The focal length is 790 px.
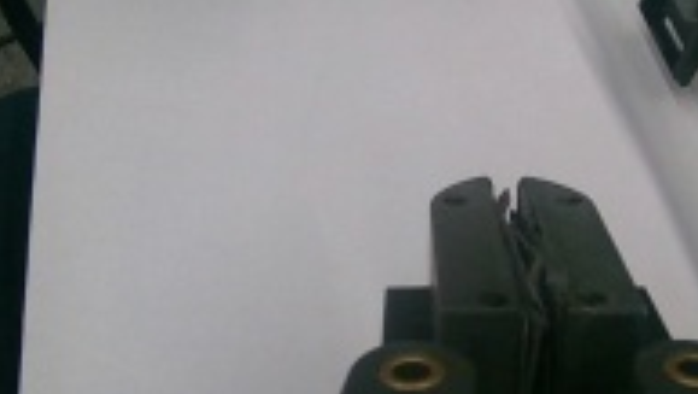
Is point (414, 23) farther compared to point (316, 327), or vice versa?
point (414, 23)

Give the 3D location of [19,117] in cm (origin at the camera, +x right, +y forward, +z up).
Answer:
(-10.3, 26.1, 2.5)

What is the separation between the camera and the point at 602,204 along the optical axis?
167mm

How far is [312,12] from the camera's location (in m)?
0.204

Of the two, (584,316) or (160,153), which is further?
(160,153)

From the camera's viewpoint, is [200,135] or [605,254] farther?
[200,135]

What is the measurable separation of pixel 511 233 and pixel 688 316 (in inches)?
3.05

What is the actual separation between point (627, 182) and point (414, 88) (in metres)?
0.055

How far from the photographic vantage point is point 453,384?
0.069 m

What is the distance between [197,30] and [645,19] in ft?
0.367

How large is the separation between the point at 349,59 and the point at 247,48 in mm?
25

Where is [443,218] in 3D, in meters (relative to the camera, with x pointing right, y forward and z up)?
(0.012, 0.094, -0.003)

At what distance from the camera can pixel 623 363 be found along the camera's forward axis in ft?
0.239

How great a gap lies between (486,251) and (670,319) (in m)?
0.083

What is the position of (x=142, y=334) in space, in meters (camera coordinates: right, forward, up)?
(-0.039, 0.154, -0.026)

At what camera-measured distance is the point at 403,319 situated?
8.5cm

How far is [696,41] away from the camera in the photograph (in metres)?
0.168

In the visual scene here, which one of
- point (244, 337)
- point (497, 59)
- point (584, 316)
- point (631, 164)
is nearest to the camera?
point (584, 316)

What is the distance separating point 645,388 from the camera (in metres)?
0.065

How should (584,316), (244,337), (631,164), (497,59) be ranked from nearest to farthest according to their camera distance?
(584,316) → (244,337) → (631,164) → (497,59)

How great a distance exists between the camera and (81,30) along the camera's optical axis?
20.2 centimetres

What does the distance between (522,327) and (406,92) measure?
0.118m

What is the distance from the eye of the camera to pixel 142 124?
7.26 inches
